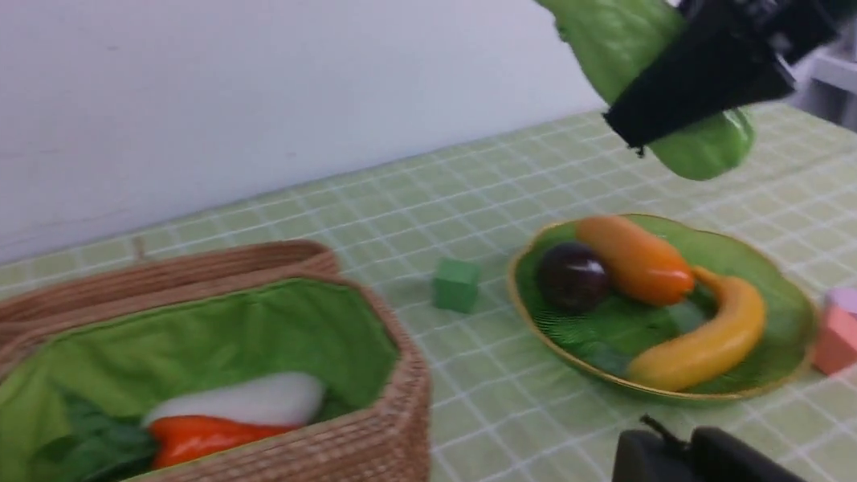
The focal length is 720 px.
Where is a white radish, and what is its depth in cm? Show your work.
Position in the image: (277, 400)
Endpoints: (169, 399), (322, 399)
Apparent size = 322 - 169 = 153 px
Physical size ≈ 10.0 cm
Depth = focal length × physical size / apparent size = 720 × 10.0 / 153 = 47.1 cm
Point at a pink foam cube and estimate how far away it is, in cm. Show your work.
Position in the image: (845, 338)
Endpoints: (835, 373), (852, 316)
Apparent size = √((852 - 835)² + (373 - 316)²) = 59 px
Physical size ≈ 4.5 cm
Depth = focal length × physical size / apparent size = 720 × 4.5 / 59 = 54.9 cm
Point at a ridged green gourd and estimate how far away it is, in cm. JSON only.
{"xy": [616, 33], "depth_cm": 32.8}
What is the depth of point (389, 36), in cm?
76.8
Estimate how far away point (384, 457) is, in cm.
38.6
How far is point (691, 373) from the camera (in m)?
0.531
